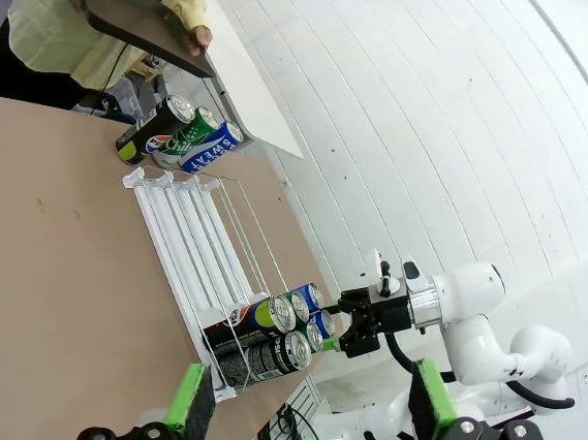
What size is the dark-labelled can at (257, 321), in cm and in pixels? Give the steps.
Physical size ≈ 13.5 cm
Edges: (206, 339), (293, 310)
Size in the image = √((293 - 206)² + (339 - 310)²) = 92 px
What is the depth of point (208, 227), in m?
0.707
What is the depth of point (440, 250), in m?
1.747
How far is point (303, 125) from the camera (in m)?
2.040
